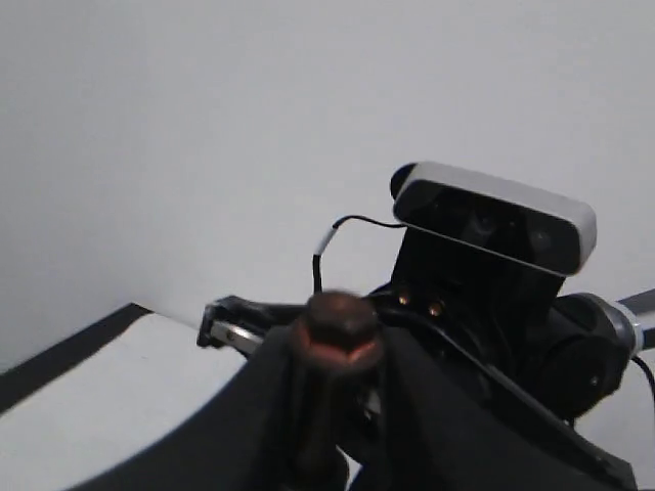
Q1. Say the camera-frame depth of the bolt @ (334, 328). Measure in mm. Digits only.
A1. 103

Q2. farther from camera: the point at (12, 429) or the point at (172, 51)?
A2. point at (172, 51)

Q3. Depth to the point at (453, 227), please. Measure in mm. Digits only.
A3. 199

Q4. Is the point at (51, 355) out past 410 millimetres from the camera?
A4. Yes.

